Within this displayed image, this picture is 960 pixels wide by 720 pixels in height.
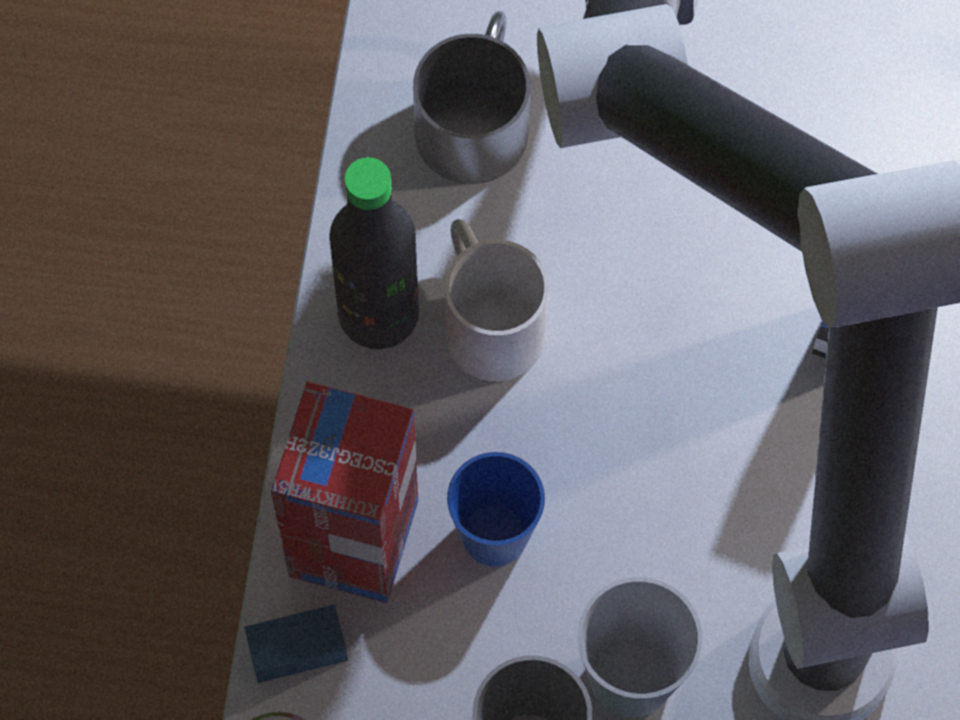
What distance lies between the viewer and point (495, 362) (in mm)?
1966

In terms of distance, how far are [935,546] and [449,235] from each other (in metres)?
0.423

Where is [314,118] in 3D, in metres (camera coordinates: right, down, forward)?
(-0.185, -0.271, 3.074)

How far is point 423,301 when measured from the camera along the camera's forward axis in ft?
6.640

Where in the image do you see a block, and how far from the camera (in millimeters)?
[296, 643], 1897 millimeters

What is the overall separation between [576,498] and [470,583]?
99mm

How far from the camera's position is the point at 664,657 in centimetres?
192.0

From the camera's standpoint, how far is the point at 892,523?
1.658 m

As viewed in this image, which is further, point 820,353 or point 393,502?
point 820,353

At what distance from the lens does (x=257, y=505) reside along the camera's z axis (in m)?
2.908

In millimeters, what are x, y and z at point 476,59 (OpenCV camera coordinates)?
(-3, -225, 2049)

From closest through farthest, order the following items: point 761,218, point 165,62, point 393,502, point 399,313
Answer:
point 761,218 → point 393,502 → point 399,313 → point 165,62

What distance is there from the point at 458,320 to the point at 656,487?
0.629ft

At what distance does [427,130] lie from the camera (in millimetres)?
2006

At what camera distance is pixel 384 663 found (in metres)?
1.924

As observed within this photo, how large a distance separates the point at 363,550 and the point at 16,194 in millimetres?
1318

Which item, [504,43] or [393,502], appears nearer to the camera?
[393,502]

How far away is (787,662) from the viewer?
188.5 centimetres
